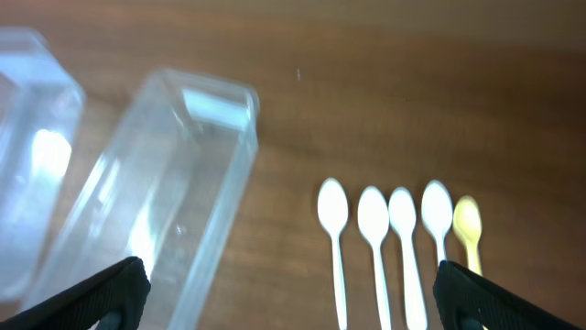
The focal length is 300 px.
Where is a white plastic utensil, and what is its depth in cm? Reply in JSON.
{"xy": [436, 202], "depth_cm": 36.3}
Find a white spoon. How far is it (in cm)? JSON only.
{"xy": [373, 214], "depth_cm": 36.1}
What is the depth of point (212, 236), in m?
0.363
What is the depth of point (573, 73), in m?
0.446
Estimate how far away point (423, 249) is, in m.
0.355
